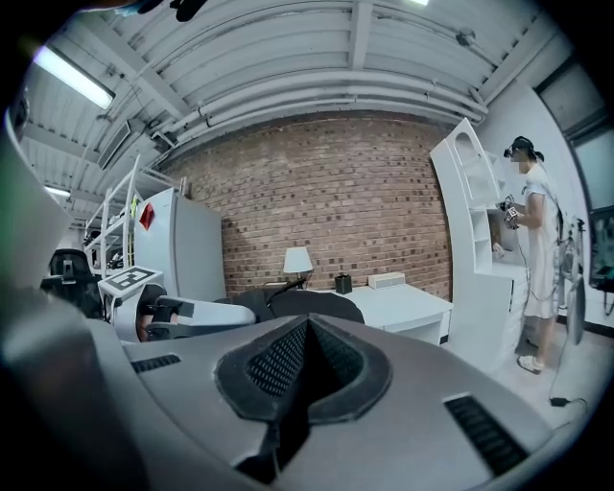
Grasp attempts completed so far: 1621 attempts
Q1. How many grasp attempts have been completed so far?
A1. So far, 1621 grasp attempts have been completed.

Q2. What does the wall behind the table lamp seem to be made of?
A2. Brown bricks

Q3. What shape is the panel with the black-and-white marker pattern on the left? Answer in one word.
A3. Square

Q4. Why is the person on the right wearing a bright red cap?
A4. The person's cap is black, not bright red.

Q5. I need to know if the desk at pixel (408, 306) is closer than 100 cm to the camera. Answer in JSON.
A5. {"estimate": true}

